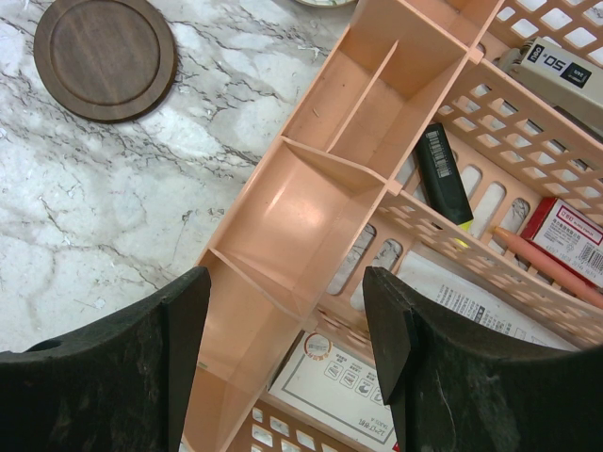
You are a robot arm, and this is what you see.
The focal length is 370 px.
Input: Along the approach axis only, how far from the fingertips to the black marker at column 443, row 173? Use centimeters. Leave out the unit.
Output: 11.2
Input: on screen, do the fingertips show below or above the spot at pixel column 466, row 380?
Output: above
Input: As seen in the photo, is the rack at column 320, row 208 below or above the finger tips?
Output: above
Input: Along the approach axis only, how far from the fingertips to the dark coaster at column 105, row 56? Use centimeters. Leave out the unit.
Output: 16.3
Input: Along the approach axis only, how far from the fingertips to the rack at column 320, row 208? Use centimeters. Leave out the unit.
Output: 8.3
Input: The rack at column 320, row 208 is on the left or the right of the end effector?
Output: right
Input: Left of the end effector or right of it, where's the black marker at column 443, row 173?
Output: right
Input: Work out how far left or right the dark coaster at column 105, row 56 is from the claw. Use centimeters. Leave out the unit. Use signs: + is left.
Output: 12.2
